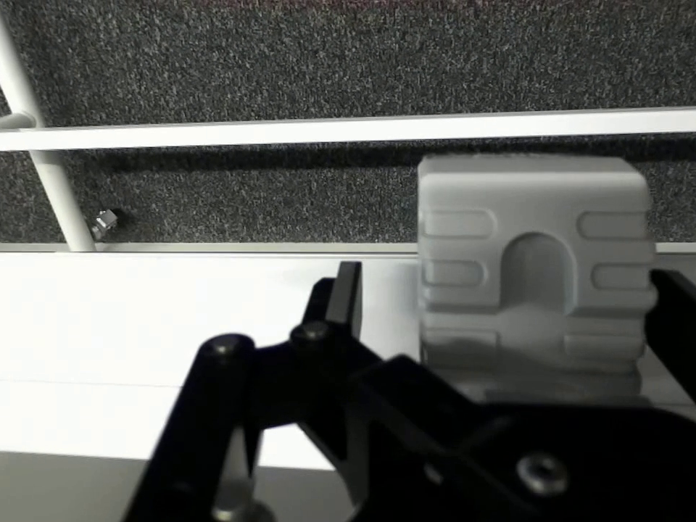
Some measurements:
**How far back from the lens is point column 507, row 63?**
approximately 0.747m

**Which is farther away in this picture, point column 234, row 205 or point column 554, row 337?**
point column 234, row 205

**Measured from the camera, is point column 298, row 105 farther than point column 204, row 230? Return a boolean.**
false

**How far is point column 88, row 78 from me, looking through this camera?**
approximately 0.883m

**Q: distance between point column 298, row 105 and point column 554, row 337?**
approximately 0.761m

**Is the gap between the camera and point column 371, row 229 smaller than 1.7m? Return a boolean.**
true

